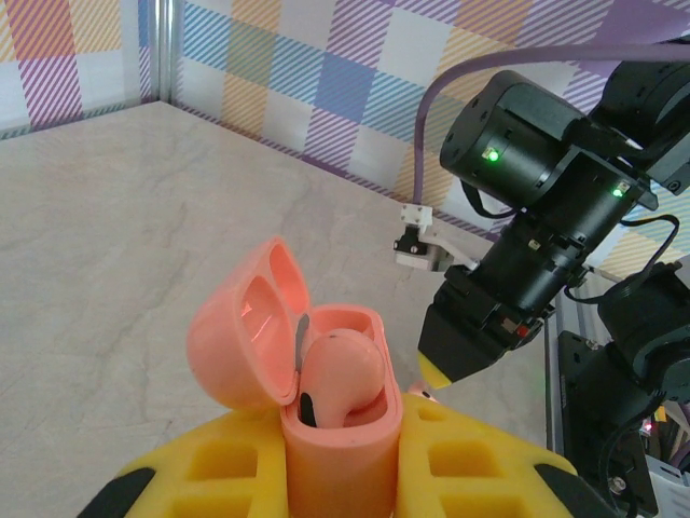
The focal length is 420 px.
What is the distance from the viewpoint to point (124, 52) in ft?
2.273

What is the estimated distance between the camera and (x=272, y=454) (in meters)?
0.064

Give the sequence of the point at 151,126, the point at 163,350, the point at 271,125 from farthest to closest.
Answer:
the point at 271,125 → the point at 151,126 → the point at 163,350

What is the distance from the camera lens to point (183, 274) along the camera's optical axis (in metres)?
0.425

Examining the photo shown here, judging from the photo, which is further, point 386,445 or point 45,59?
point 45,59

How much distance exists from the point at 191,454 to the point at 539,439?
0.391 m

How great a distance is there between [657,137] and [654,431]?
334 millimetres

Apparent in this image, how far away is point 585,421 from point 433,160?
43.4 centimetres

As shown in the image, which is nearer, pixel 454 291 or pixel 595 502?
pixel 595 502

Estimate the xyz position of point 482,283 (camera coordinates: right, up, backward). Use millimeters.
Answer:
(103, -16, -304)

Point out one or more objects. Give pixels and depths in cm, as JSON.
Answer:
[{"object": "charging case", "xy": [329, 433], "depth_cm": 6.6}]

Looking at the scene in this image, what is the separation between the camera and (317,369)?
0.239ft

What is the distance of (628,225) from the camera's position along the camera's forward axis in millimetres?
419

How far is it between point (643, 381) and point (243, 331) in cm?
40.3

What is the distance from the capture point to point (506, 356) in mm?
449

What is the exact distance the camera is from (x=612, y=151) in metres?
0.244

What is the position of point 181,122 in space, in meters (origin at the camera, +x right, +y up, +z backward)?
(-0.265, 0.233, -0.710)

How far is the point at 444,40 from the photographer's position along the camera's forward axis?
0.599 metres
